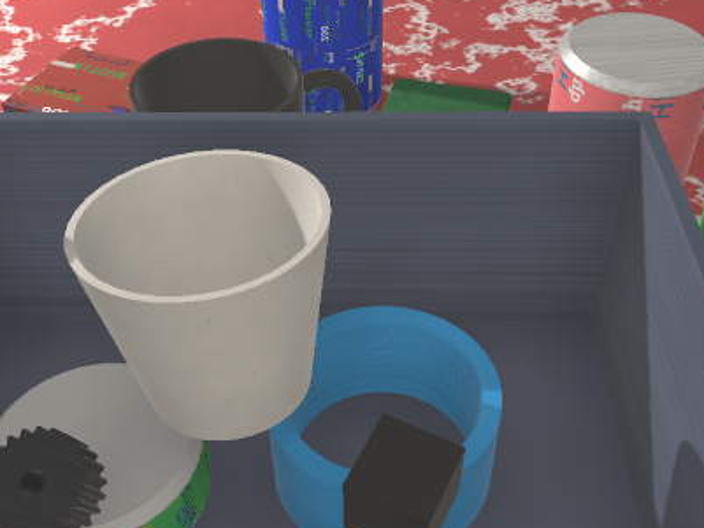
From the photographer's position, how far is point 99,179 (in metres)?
0.378

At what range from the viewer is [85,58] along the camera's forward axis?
58.5 centimetres

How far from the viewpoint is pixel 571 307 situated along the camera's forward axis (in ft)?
1.402

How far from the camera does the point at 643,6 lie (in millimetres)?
678

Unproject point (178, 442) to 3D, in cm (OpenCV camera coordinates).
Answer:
(-6.7, 6.9, 34.1)

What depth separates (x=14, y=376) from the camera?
1.354 feet

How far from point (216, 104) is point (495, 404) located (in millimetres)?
256

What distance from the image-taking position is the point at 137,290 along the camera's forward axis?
33.5cm

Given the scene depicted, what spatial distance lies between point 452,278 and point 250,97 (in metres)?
0.167

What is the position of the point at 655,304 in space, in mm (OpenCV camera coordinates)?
(115, 15, 334)

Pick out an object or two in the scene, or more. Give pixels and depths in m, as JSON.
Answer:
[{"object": "block", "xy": [402, 486], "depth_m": 0.278}, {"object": "cup", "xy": [201, 248], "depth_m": 0.349}]

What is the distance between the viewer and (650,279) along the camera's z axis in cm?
34.1

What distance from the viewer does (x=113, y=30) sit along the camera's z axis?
657 millimetres
